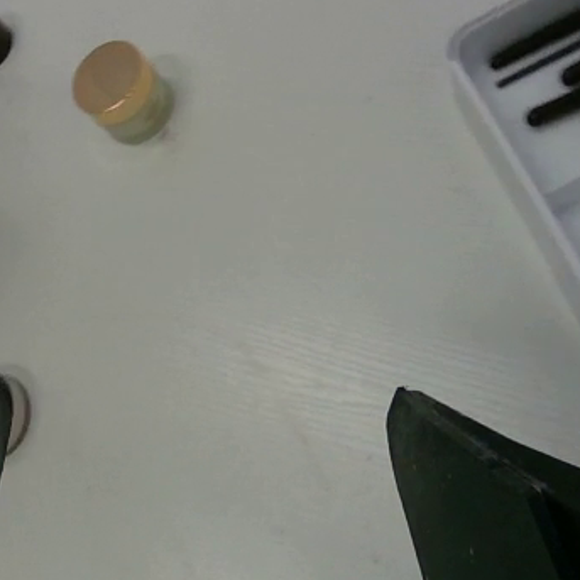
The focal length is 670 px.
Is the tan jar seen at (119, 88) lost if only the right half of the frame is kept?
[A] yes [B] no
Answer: [A]
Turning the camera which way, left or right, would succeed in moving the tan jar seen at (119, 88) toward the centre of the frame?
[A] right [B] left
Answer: [B]
